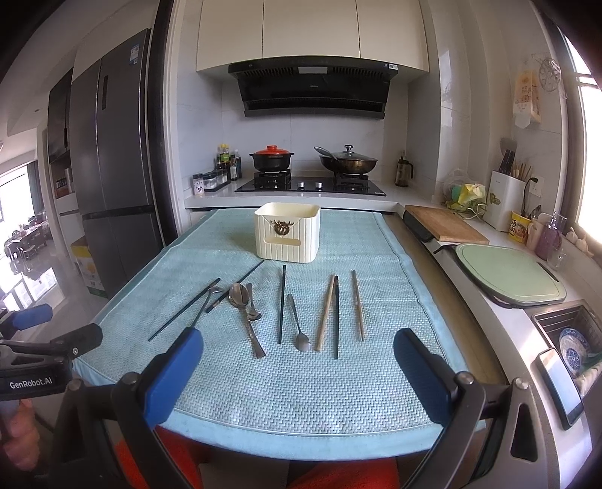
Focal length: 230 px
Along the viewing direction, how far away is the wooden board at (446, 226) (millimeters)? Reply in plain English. Seen from the camera, the wooden board at (446, 226) lies at a depth of 650 millimetres.
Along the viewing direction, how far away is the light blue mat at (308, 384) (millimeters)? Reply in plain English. Seen from the camera, the light blue mat at (308, 384) lies at a depth of 304 millimetres.
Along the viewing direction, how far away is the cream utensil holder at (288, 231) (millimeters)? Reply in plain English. Seen from the camera, the cream utensil holder at (288, 231) lies at a depth of 572 millimetres.
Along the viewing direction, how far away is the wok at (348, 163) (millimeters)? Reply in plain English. Seen from the camera, the wok at (348, 163) lies at a depth of 1066 millimetres.
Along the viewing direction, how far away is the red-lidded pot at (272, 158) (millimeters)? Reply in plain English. Seen from the camera, the red-lidded pot at (272, 158) lies at a depth of 1145 millimetres.
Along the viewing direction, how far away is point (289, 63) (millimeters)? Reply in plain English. Seen from the camera, point (289, 63) lies at a depth of 862 millimetres.
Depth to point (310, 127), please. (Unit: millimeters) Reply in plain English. Point (310, 127) appears at a camera distance of 1339 millimetres.
